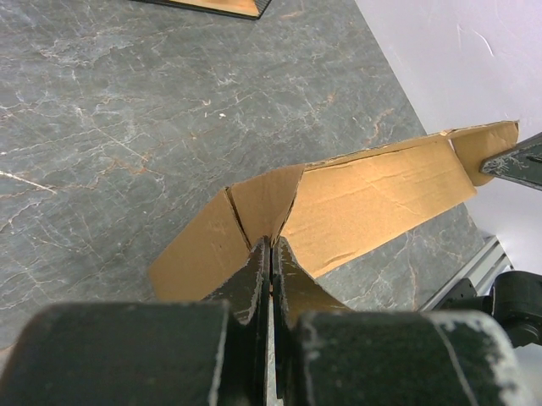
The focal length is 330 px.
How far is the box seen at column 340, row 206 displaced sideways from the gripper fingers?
right: 4.1 cm

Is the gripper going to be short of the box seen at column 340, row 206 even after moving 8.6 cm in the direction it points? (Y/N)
N

